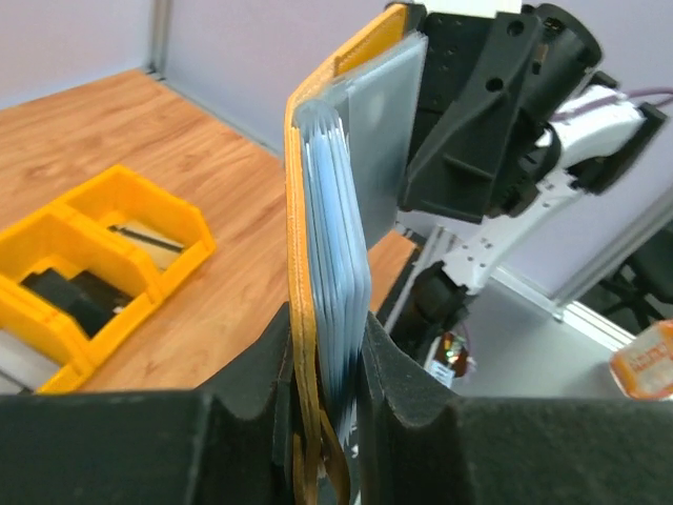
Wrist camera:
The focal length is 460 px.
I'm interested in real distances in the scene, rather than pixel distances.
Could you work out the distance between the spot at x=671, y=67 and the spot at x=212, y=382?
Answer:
approx. 82.6 centimetres
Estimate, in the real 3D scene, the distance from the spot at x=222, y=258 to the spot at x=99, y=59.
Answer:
approx. 52.3 centimetres
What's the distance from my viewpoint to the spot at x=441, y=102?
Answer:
approx. 23.7 centimetres
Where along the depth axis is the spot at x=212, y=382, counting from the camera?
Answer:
approx. 8.7 centimetres
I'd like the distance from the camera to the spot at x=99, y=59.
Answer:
approx. 89.3 centimetres
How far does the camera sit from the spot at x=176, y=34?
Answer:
approx. 98.6 centimetres
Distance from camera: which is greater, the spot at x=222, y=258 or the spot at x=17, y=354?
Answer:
the spot at x=222, y=258
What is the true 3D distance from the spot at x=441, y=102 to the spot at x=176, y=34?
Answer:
approx. 93.9 centimetres
